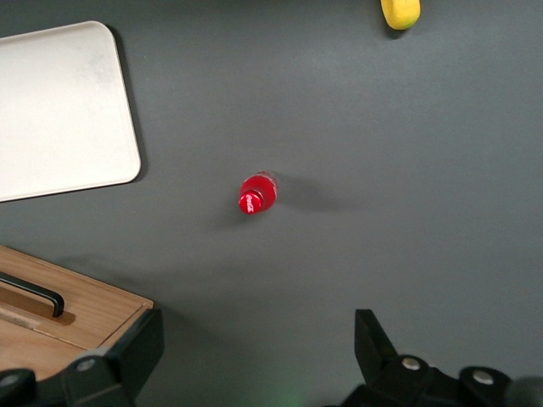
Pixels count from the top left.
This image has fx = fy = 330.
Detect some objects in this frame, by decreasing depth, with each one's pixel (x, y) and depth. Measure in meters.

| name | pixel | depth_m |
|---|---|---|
| white tray | [66, 124] | 0.575 |
| wooden drawer box | [96, 314] | 0.538 |
| red bottle | [258, 192] | 0.406 |

